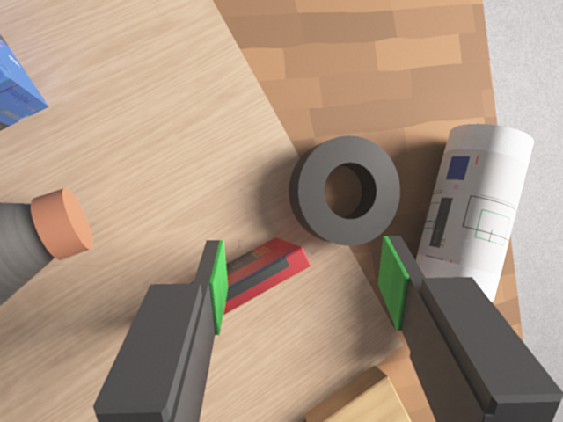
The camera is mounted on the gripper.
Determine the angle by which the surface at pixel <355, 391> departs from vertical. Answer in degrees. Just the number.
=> 0
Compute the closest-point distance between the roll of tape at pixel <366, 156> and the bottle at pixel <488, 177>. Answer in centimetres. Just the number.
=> 2.3
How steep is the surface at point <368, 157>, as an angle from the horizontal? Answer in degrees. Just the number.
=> 0
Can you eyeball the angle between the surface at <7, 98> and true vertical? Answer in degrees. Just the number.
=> 0
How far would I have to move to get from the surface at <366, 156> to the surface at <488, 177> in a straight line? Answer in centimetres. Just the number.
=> 6.7
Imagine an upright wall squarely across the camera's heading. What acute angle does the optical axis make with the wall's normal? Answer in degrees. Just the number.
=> 75
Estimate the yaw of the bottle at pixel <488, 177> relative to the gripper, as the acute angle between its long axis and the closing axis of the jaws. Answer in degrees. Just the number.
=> 73
